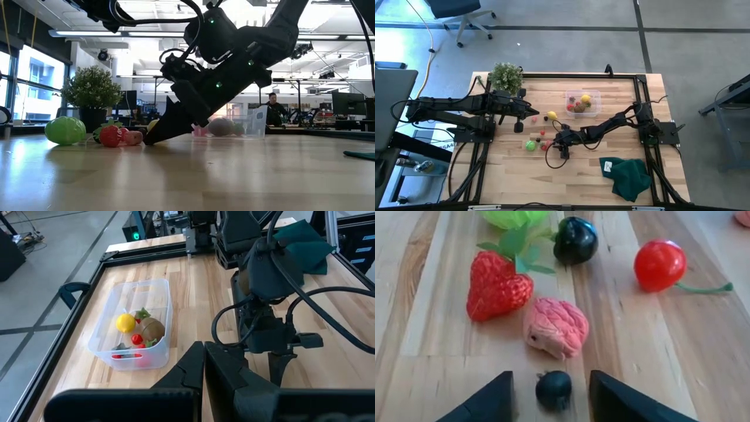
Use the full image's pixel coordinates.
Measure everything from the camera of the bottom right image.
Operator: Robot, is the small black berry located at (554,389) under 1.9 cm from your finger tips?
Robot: Yes.
